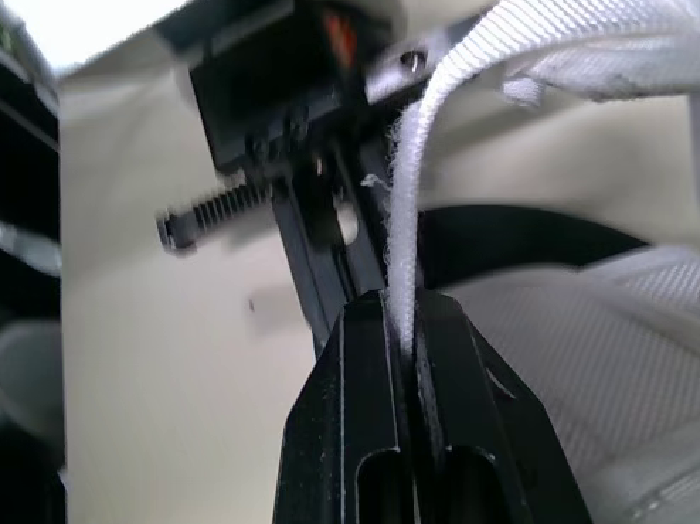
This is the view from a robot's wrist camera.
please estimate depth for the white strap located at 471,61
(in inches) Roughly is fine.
3
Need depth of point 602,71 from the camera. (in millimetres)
76
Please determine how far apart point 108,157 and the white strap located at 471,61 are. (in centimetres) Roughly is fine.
21
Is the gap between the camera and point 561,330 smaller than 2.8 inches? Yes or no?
no
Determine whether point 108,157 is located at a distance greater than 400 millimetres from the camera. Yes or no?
no
